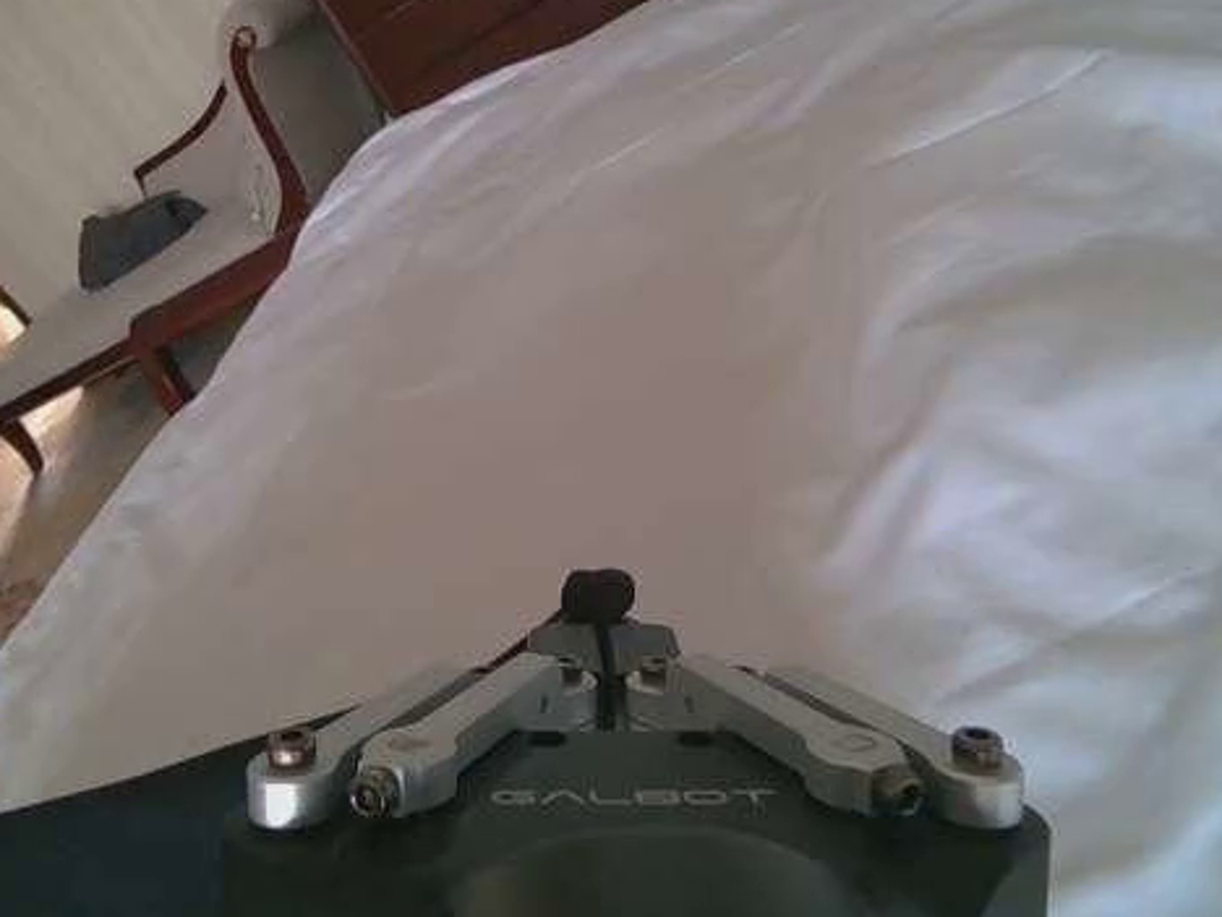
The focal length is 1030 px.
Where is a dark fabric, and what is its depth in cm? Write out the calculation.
Location: (121, 241)
Edges: (80, 259), (195, 202)
Span in pixels = sqrt((195 - 80)^2 + (259 - 202)^2) = 128 px
Actual span ≈ 45.6 cm
Depth = focal length * actual span / span in pixels = 1030 * 45.6 / 128 = 366.9 cm
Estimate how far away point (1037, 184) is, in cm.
49.0
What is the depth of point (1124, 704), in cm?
29.5
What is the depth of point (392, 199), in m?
1.190
